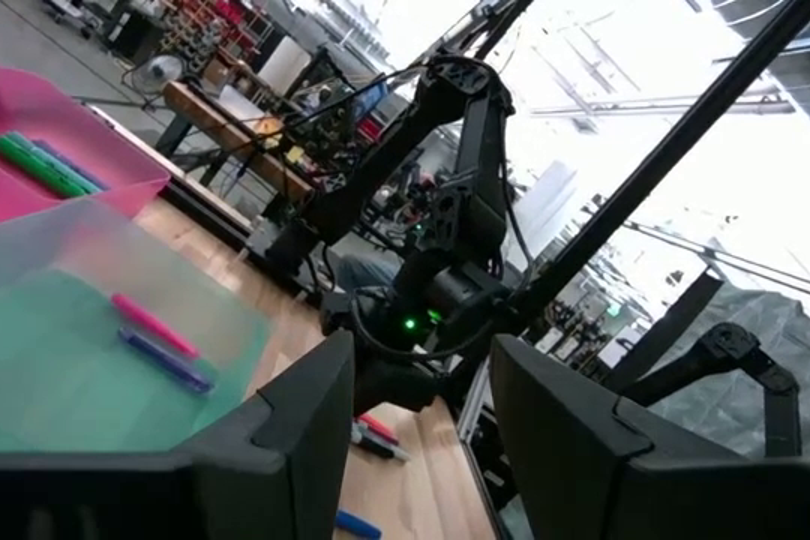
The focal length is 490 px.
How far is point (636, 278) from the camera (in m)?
4.567
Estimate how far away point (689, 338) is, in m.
2.449
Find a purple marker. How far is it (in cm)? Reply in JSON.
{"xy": [171, 365], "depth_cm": 40.3}
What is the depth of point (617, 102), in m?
4.360
